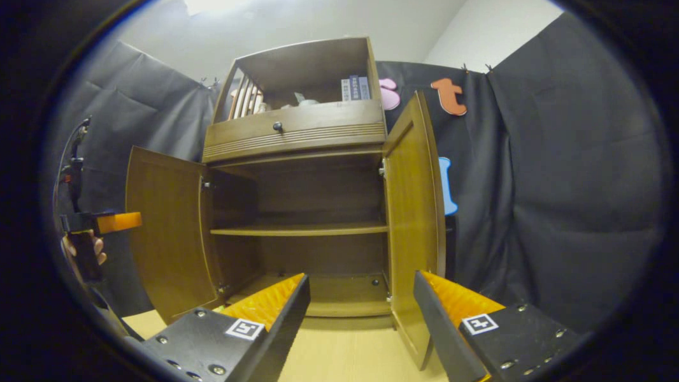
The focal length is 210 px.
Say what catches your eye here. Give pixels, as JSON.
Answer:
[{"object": "light wooden floor", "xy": [344, 365]}]

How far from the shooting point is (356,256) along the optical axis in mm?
831

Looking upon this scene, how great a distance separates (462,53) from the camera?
3.732 feet

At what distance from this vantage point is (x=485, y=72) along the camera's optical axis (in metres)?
0.91

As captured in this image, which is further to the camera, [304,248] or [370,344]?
[304,248]

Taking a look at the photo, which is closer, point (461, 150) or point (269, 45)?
point (461, 150)

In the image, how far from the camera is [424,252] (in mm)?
248

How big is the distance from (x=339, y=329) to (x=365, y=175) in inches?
26.52

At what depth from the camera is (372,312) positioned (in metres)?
0.52

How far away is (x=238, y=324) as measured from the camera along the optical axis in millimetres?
67

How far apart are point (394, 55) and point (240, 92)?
2135 millimetres

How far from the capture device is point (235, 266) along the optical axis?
2.172ft

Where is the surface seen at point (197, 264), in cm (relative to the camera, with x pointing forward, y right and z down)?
(47.8, -44.5, 25.3)

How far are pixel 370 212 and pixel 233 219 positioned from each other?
54.7 cm

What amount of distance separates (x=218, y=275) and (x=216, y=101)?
69.3 centimetres

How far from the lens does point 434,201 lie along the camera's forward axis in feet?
0.69

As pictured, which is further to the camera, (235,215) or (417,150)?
(235,215)

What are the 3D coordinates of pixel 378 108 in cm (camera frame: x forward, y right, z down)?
(51.2, 10.3, -25.6)
